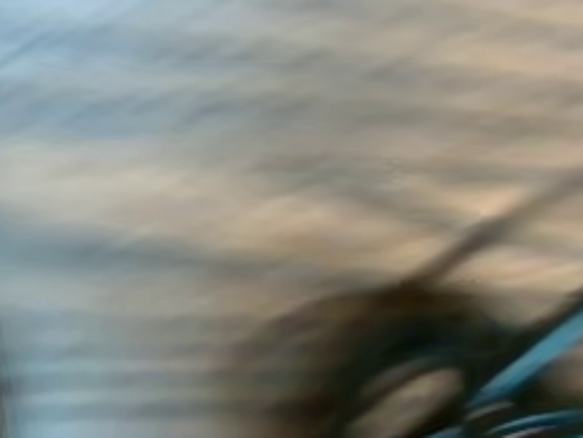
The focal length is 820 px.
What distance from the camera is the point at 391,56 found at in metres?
0.113

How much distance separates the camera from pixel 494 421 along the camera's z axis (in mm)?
153

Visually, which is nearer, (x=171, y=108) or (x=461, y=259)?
(x=171, y=108)

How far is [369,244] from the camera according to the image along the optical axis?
0.123m

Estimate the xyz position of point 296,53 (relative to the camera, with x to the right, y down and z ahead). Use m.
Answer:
(0.001, -0.021, 0.106)

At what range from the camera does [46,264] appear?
0.100 metres

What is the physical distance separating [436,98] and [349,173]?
17 mm

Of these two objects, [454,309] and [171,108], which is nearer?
[171,108]

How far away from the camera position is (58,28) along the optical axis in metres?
0.091

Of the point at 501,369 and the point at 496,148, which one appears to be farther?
the point at 501,369

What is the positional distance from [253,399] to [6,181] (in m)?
0.050

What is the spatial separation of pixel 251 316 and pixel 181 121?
1.23 inches

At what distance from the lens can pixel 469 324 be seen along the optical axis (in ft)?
0.458

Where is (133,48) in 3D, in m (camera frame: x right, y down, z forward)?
(-0.018, -0.019, 0.095)

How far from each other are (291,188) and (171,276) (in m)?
0.020

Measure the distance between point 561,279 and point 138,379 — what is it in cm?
8.0

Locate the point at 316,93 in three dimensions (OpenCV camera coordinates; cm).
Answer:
(0.3, -1.6, 10.9)

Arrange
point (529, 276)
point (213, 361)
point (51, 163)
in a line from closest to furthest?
point (51, 163) < point (213, 361) < point (529, 276)

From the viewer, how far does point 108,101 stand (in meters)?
0.096

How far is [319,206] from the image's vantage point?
0.116 metres

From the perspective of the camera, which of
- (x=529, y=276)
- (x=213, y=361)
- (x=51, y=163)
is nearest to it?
(x=51, y=163)

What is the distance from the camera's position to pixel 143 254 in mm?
105
